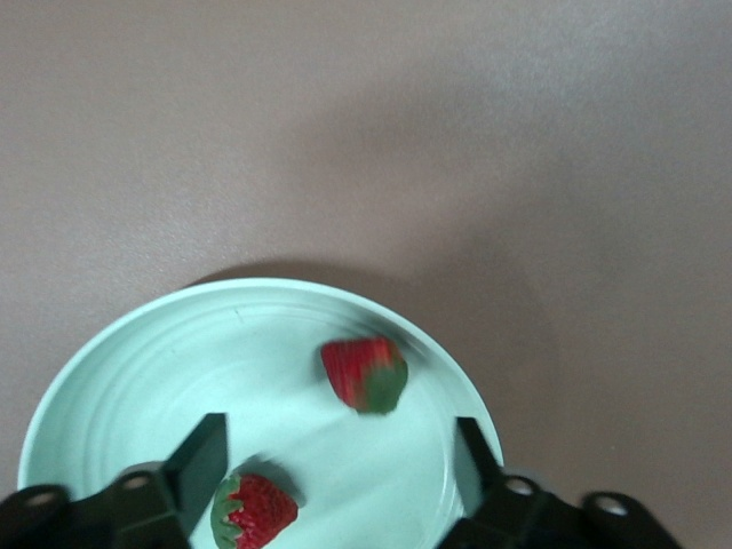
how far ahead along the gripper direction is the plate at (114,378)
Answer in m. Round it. Approx. 0.02m.
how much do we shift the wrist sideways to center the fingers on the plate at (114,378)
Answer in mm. 95mm to the left.
